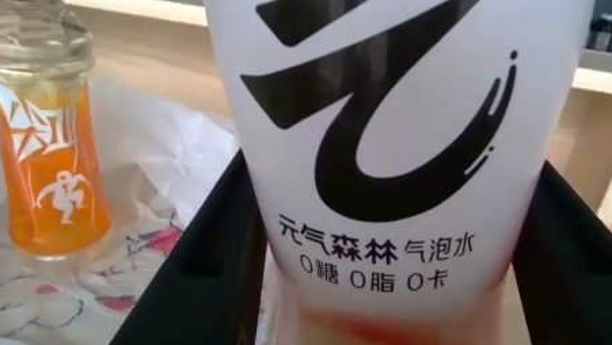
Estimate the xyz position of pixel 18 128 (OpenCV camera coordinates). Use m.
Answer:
(-0.187, -0.029, 0.314)

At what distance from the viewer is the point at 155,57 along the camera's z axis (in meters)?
0.596

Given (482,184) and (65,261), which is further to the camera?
(65,261)

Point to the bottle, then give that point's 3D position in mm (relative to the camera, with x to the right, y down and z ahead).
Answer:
(403, 105), at (15, -10, 65)

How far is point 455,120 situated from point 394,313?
43 mm

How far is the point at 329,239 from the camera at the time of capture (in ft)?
0.273

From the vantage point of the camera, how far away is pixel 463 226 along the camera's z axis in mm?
78

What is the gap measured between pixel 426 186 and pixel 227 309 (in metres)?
0.038

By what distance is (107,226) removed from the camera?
38.6 centimetres

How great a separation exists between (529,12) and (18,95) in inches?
12.75

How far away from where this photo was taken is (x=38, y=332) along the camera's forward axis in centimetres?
31.8

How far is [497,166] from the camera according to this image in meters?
0.073

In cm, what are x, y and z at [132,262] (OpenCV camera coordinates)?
(-14.0, 7.3, 38.5)

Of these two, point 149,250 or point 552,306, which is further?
point 149,250

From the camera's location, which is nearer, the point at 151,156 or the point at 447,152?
the point at 447,152

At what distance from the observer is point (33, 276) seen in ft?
1.181

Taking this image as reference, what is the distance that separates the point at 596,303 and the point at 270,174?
0.194ft

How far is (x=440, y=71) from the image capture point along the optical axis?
2.45 inches
